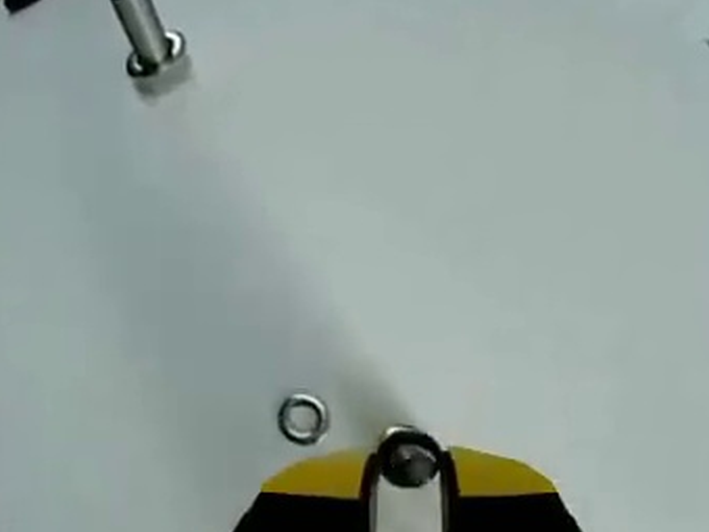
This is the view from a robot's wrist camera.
the white table at x=570, y=134 z-depth (centimetres):
19.9
the spot at pixel x=236, y=409 depth (centimetres):
15.8
farther one between the spot at pixel x=413, y=36 and the spot at pixel x=455, y=249:
spot at pixel x=413, y=36
the upright grey threaded stud at x=140, y=23 depth (from camera) (centimetres):
17.8
